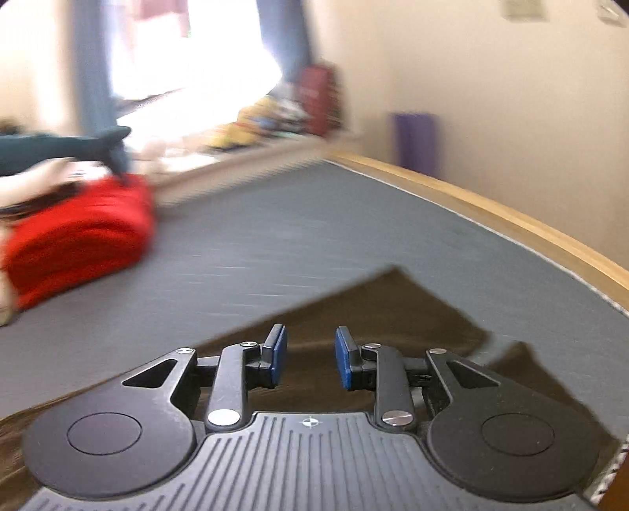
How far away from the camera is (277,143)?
1.357 meters

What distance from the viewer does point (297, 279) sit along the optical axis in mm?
568

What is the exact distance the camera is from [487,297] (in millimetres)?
422

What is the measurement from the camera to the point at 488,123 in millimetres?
878

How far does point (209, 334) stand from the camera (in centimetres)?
47.1

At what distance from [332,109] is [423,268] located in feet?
3.783

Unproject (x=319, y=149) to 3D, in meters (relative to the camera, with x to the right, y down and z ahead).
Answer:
(0.053, -0.591, 1.436)

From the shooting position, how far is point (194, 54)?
1.594 metres

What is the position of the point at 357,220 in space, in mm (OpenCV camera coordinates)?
(121, -111, 736)

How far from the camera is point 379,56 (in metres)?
1.277

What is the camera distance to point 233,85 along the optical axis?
5.066 feet

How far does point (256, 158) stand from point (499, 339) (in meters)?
1.278

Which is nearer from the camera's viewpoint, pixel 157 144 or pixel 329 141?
pixel 157 144

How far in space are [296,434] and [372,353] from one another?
0.048m

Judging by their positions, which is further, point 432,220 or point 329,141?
point 329,141

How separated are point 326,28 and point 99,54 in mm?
1374

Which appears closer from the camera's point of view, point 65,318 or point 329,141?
point 65,318
